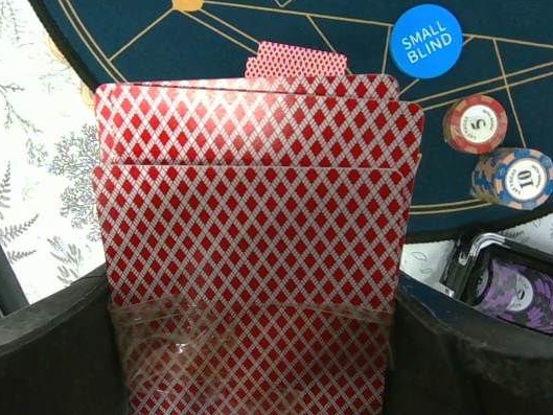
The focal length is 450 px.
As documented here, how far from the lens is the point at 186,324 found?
101mm

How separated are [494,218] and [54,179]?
32.7 cm

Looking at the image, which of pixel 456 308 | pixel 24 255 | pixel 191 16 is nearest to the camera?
pixel 456 308

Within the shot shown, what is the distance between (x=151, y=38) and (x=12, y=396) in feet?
0.952

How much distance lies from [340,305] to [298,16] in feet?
0.866

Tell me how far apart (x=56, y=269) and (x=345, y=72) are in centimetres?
25.7

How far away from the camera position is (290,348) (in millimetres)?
102

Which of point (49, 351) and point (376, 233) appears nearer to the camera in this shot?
point (49, 351)

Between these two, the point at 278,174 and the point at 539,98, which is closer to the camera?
the point at 278,174

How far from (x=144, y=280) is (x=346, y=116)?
5.5 centimetres

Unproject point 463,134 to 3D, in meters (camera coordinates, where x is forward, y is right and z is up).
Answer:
(0.320, 0.129, 0.051)

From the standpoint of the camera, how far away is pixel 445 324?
0.083m

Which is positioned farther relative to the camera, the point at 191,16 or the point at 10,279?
the point at 10,279

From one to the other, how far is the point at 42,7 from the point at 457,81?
0.974 feet

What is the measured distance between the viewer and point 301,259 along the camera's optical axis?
96 millimetres

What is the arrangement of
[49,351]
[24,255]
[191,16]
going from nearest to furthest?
[49,351] → [191,16] → [24,255]

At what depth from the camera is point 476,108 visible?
31.9 centimetres

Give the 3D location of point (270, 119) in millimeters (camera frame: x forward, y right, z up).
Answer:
(89, -1, 17)

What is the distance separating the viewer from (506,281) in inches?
12.14

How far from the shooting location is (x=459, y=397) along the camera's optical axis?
6.9 cm

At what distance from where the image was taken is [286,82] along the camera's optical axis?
8.9cm

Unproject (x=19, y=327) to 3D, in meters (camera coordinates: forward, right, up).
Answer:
(0.078, -0.046, -0.022)

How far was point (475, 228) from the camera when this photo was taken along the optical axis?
1.106 feet
